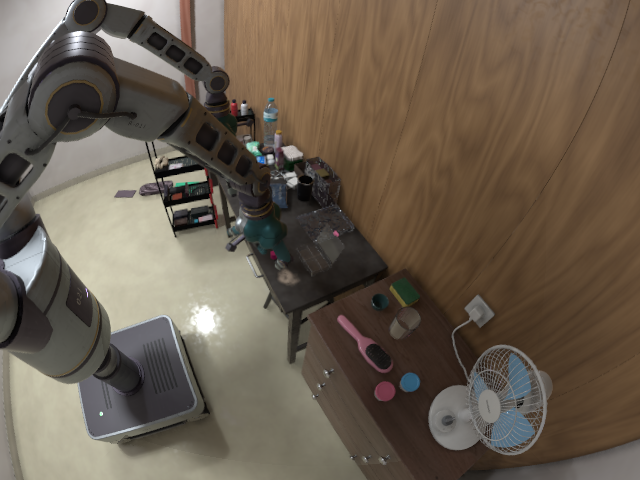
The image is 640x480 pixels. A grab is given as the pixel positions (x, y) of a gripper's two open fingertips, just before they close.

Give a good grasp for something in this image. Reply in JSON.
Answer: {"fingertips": [[375, 382], [389, 403]]}

